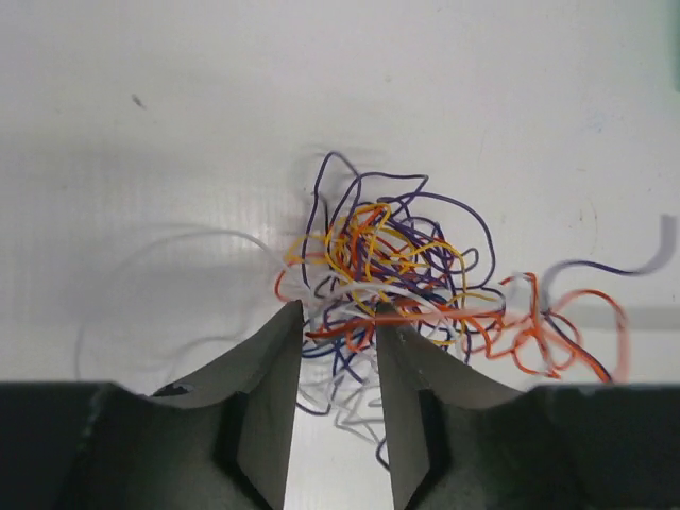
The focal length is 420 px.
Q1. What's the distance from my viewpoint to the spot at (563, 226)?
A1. 29.8 centimetres.

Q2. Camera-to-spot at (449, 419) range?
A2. 6.3 centimetres.

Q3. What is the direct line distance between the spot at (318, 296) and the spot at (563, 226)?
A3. 19.2 centimetres.

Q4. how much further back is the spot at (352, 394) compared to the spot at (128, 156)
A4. 5.1 centimetres.

